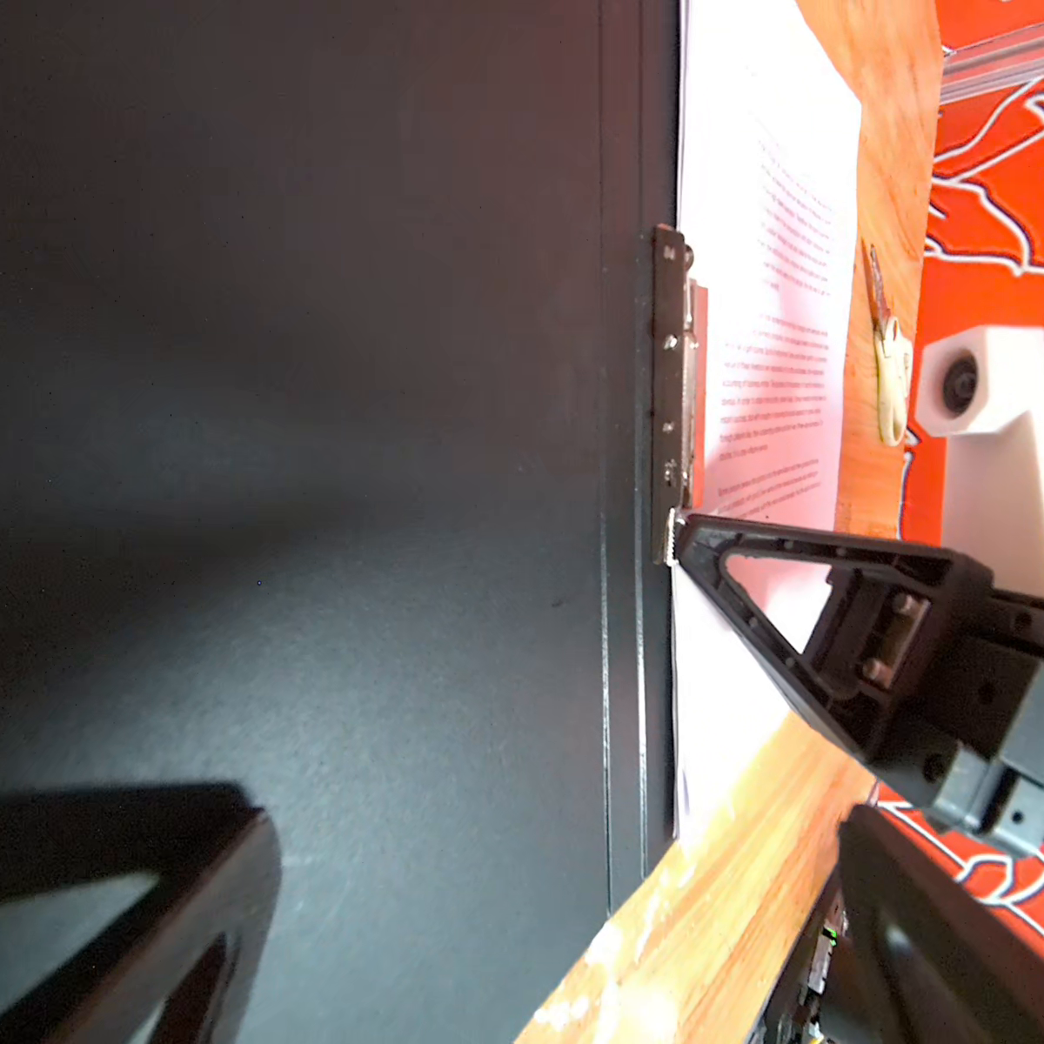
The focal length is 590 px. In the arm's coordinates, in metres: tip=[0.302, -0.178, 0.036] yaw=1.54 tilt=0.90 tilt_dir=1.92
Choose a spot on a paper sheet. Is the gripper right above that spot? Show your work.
Paper sheet: pixel (771, 110)
Going straight down, the gripper lands at: (396, 752)
Offset right in the picture: about 0.194 m
Offset up in the picture: about 0.173 m
Picture right, in the arm's axes = (cos(yaw), sin(yaw)) = (cos(1.54), sin(1.54)) = (0.031, 1.000)
Picture up, in the arm's axes = (-sin(yaw), cos(yaw)) = (-1.000, 0.031)
Move = offset right * picture right + offset up * picture up = 0.194 * (0.031, 1.000) + 0.173 * (-1.000, 0.031) = (-0.167, 0.199) m
Target = tip + move = (0.302, -0.178) + (-0.167, 0.199) = (0.135, 0.021) m
Length of the move = sqrt((-0.167)^2 + 0.199^2) = 0.260 m
Lined up (within 0.02 m)? 0.260 >= 0.02, so no
